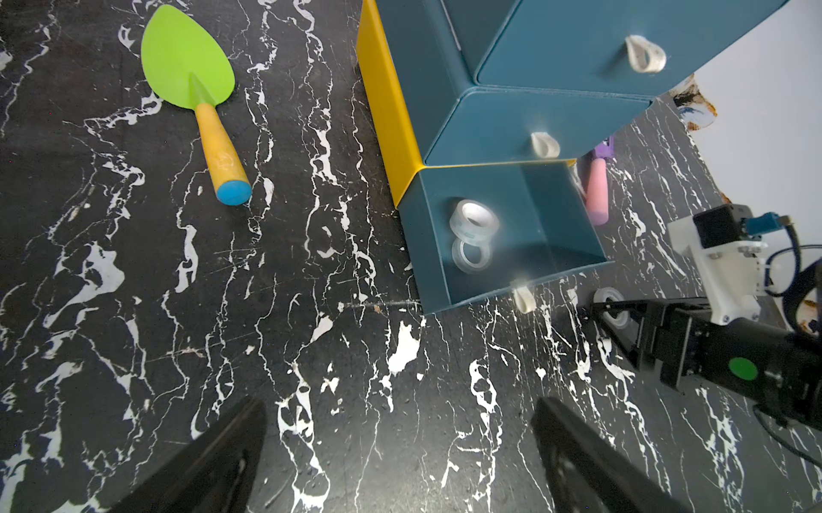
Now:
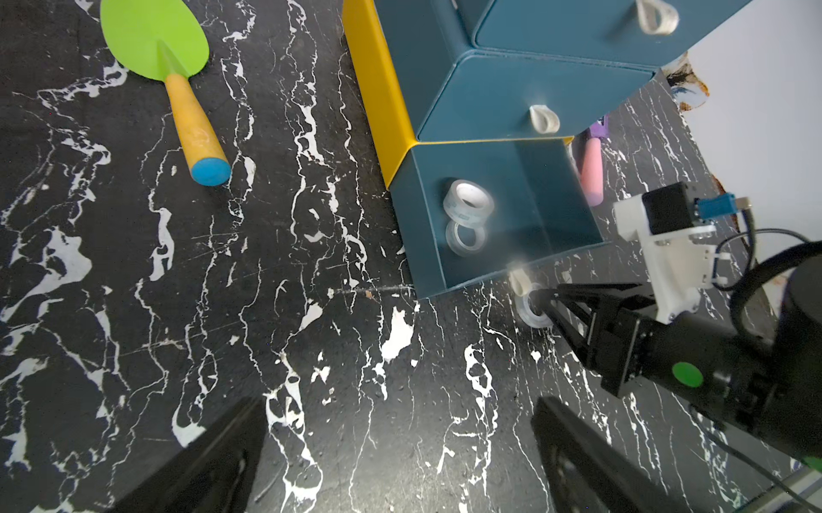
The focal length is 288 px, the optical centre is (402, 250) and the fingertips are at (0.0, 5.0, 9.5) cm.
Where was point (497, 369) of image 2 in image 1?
[502, 385]
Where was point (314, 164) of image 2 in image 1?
[327, 184]
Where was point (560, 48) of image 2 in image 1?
[557, 84]
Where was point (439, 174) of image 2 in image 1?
[446, 194]
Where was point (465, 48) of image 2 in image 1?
[467, 86]
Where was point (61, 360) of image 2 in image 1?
[94, 364]
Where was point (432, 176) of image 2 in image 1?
[438, 196]
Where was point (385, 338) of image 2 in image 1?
[391, 352]
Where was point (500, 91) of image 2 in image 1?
[502, 121]
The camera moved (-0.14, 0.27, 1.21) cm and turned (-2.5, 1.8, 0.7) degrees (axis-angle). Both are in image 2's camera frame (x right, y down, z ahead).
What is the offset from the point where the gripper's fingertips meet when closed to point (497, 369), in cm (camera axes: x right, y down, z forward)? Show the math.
Same point in image 1: (502, 385)
Lens distortion: small
Without the rotation = (502, 385) rotated by (2.5, -1.8, -0.7) degrees = (492, 368)
Disparity in x = 492 − 497 = -5 px, too small to triangulate
Depth by eye ≈ 26.8 cm
Right of the camera ≈ 8.9 cm
Down from the camera ≈ 10.4 cm
From the fingertips = (right, down, depth) − fingertips = (8.9, 10.4, 26.8) − (0.0, 5.0, 9.5) = (8.9, 5.4, 17.3) cm
Would the fingertips close on that exact spot? no
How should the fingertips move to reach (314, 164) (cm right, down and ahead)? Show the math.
Same point in image 1: (327, 184)
Lens distortion: small
Without the rotation = (327, 184) rotated by (2.5, -1.8, -0.7) degrees = (315, 171)
Disparity in y = 171 − 164 = 7 px, too small to triangulate
Depth by eye ≈ 26.8 cm
Right of the camera ≈ -8.2 cm
Down from the camera ≈ -7.5 cm
From the fingertips = (right, down, depth) − fingertips = (-8.2, -7.5, 26.8) − (0.0, 5.0, 9.5) = (-8.2, -12.5, 17.3) cm
Would the fingertips close on that exact spot? no
